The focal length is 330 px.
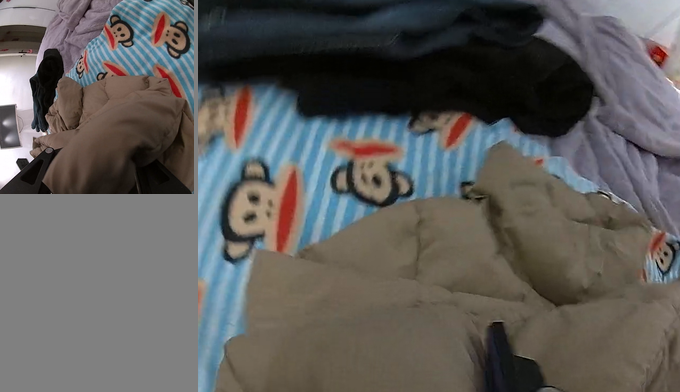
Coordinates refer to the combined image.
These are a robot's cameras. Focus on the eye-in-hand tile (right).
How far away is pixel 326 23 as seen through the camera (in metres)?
0.247

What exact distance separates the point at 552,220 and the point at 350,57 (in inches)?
9.26

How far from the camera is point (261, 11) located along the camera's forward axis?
225mm

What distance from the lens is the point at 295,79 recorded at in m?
0.274

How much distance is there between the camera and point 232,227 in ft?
0.691

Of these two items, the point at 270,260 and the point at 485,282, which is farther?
the point at 485,282

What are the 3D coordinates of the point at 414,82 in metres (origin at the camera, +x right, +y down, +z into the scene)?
(-0.025, -0.116, 0.322)

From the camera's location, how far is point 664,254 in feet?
1.519

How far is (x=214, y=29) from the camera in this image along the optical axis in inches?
8.15

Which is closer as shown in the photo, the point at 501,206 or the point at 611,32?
the point at 501,206

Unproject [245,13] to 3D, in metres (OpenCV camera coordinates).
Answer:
(-0.166, -0.166, 0.218)

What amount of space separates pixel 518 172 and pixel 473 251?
8.3 cm

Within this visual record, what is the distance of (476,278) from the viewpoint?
0.738ft

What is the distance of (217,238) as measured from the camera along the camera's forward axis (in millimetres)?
202

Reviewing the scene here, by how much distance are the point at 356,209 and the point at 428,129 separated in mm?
131

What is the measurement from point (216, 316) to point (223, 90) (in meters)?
0.207

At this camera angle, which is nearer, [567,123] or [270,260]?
[270,260]
